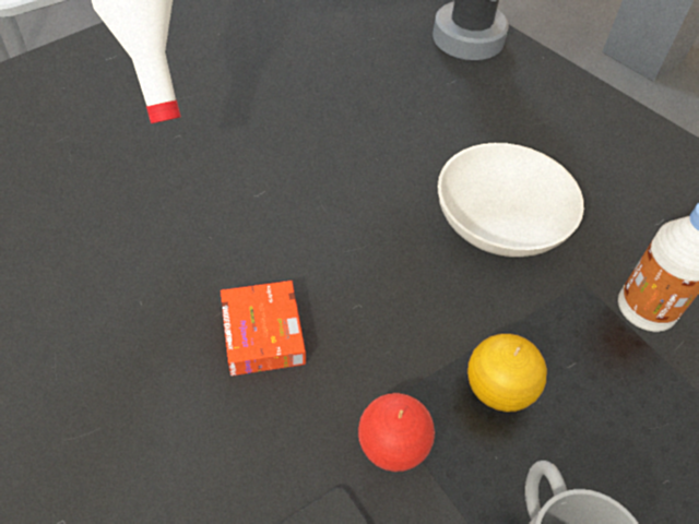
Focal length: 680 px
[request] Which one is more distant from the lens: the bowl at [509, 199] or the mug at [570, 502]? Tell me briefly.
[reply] The bowl, I'd say.
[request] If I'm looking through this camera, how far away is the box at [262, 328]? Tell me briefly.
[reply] Estimated at 0.637 m.
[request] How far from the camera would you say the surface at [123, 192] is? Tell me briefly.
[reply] Around 0.767 m.
